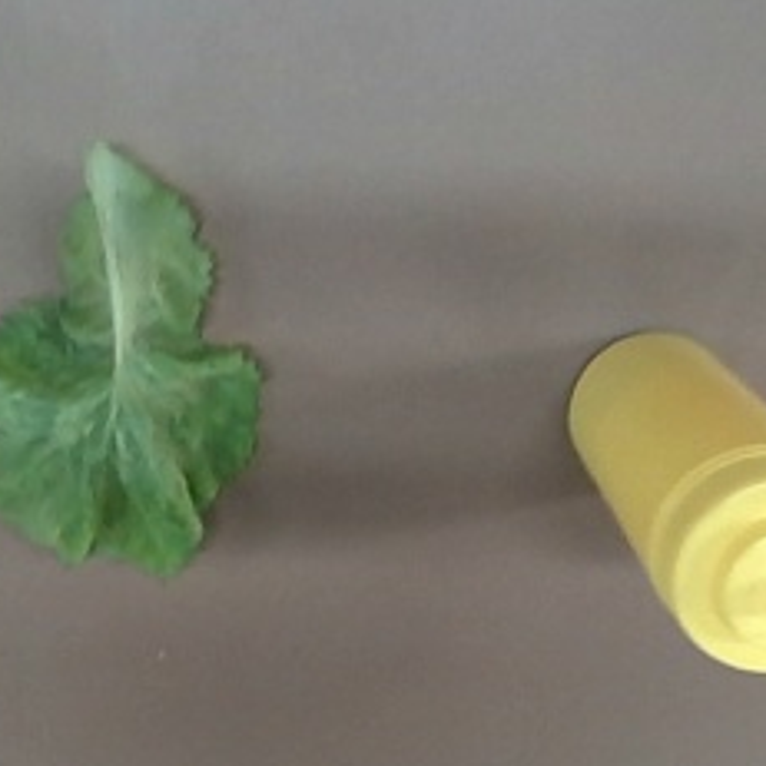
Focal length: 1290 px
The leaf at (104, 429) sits 51.1 cm from the camera.
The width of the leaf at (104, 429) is 11.0 cm.
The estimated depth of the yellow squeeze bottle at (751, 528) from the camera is 28.6 cm.
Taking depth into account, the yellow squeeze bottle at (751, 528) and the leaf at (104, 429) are 28.7 cm apart.
